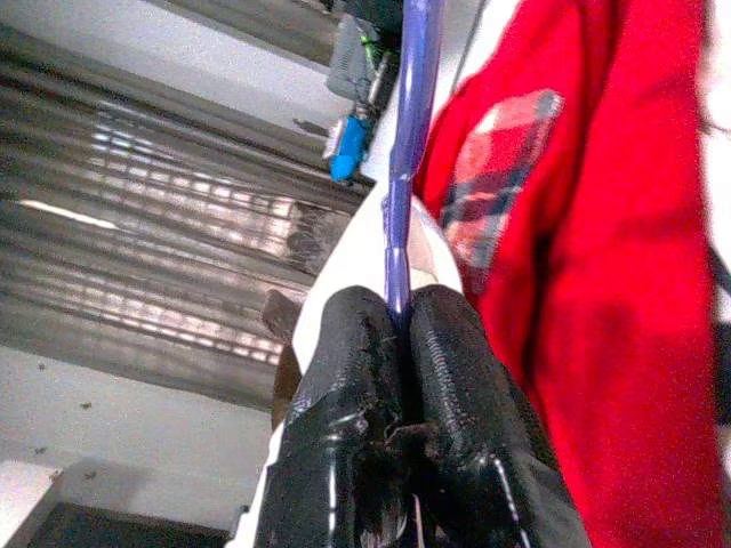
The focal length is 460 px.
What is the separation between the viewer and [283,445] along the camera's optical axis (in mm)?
64

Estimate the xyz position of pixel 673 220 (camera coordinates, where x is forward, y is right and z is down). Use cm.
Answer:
(14.2, 9.5, -1.6)

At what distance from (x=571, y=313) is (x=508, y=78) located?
134mm

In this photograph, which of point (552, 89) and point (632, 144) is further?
point (552, 89)

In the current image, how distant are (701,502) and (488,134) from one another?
16.7cm

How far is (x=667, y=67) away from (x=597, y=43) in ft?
0.12

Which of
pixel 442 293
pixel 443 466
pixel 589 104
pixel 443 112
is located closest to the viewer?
pixel 443 466

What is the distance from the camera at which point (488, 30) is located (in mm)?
535

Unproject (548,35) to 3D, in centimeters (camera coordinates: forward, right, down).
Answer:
(20.9, 8.4, -10.8)

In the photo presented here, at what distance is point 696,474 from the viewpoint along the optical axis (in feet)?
0.38

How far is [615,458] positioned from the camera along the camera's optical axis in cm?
12.9

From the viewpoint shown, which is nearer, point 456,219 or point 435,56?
point 435,56

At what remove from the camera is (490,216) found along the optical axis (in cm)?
19.2

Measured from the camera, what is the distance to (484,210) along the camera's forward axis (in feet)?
0.65

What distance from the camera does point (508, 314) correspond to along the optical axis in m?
0.17

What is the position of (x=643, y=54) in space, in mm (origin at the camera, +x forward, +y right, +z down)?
(174, 106, -83)

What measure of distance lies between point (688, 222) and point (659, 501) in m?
0.08

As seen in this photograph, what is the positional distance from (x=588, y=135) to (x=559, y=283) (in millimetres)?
64

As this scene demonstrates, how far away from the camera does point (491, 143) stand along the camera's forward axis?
0.717ft

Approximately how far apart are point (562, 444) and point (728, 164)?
0.327ft

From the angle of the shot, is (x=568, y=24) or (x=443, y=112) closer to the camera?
(x=568, y=24)

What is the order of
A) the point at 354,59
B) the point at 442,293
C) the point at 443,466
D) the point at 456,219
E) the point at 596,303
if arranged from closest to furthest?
the point at 443,466 < the point at 442,293 < the point at 596,303 < the point at 456,219 < the point at 354,59

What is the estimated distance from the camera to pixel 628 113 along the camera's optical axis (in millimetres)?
168
